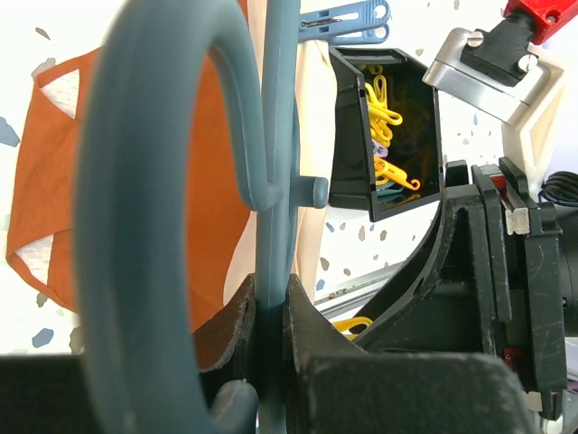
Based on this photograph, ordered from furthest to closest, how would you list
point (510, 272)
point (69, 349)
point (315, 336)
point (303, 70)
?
point (69, 349) > point (303, 70) > point (510, 272) > point (315, 336)

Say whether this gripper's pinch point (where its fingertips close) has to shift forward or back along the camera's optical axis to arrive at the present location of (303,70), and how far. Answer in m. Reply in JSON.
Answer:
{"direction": "forward", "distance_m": 0.031}

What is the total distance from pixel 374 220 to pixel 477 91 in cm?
22.1

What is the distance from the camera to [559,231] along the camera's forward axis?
12.0 centimetres

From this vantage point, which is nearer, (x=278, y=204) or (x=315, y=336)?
(x=315, y=336)

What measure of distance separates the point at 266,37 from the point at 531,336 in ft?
0.468

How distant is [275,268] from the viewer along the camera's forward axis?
0.361 ft

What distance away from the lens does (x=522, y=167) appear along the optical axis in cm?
13.6

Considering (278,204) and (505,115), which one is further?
(505,115)

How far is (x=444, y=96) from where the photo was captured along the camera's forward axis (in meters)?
0.518

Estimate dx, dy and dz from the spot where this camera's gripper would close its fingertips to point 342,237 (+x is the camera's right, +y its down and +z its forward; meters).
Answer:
(0.067, -0.003, 0.284)

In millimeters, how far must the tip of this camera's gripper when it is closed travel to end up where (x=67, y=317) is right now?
225

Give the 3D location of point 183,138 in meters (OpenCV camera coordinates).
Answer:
(-0.014, -0.010, 0.045)

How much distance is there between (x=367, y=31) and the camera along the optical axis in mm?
174

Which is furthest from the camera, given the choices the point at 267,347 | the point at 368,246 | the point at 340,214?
the point at 368,246

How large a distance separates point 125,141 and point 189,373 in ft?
0.096

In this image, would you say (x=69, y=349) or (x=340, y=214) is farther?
(x=340, y=214)

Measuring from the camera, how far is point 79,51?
10.54 inches

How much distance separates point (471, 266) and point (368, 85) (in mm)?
331

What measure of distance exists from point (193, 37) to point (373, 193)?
0.310 m

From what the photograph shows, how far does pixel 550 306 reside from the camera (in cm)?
12.8

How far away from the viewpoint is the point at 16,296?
26.0 cm

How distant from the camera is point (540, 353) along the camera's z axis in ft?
0.438

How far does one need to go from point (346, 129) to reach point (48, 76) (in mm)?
255

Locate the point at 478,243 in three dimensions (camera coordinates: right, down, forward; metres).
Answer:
(0.063, 0.008, 0.120)

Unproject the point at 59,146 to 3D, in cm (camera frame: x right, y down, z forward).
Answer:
(-17.8, -5.6, 26.3)

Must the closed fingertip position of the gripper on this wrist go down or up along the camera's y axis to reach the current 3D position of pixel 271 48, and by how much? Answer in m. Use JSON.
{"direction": "up", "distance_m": 0.074}
